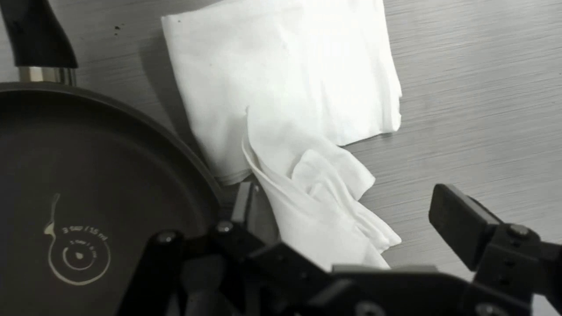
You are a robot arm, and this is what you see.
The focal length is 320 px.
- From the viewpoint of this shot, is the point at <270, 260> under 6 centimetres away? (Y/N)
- N
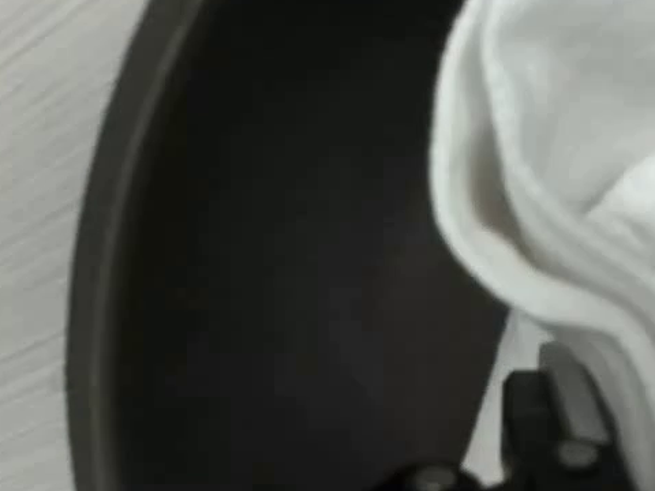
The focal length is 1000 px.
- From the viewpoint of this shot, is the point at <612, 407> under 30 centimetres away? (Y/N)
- Y
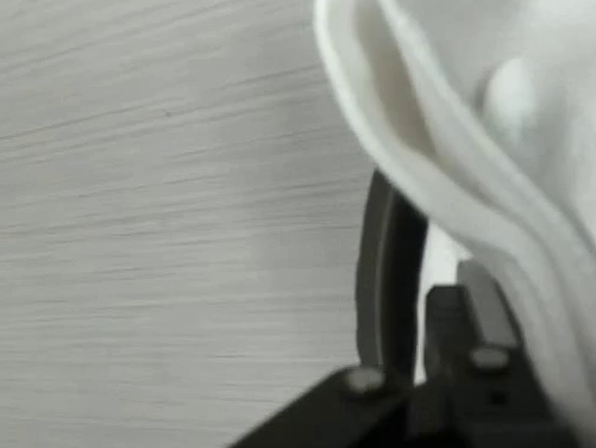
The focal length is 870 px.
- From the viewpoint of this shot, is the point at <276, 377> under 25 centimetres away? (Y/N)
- N
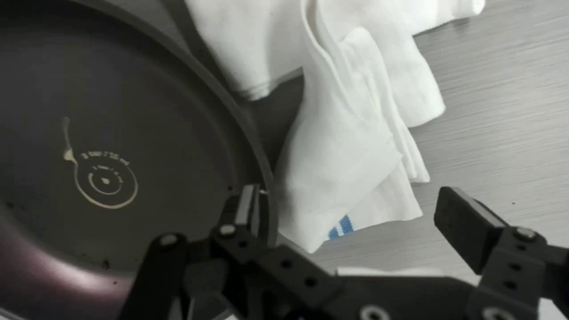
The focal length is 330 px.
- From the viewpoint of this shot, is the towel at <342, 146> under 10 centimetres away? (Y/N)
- N
